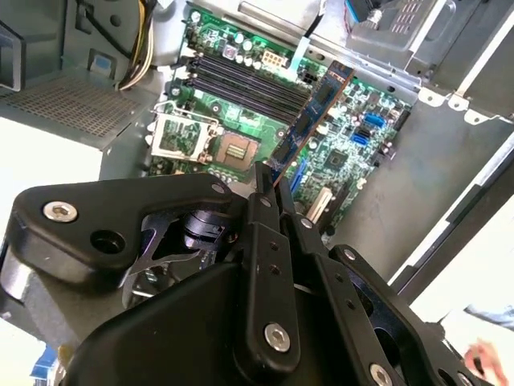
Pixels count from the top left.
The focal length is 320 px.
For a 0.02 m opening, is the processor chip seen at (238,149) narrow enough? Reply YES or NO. NO.
